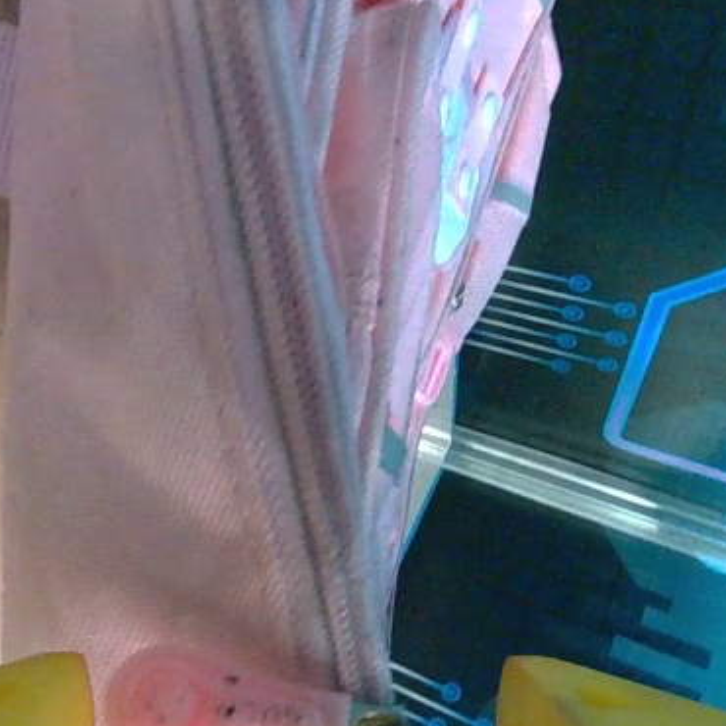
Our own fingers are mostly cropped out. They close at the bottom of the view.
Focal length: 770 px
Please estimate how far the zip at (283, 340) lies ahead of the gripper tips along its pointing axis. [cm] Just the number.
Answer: 2.3
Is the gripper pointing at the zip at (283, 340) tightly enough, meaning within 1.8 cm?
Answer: Nope.
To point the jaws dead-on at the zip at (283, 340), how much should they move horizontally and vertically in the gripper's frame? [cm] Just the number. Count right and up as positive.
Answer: (-0.2, 3.8)
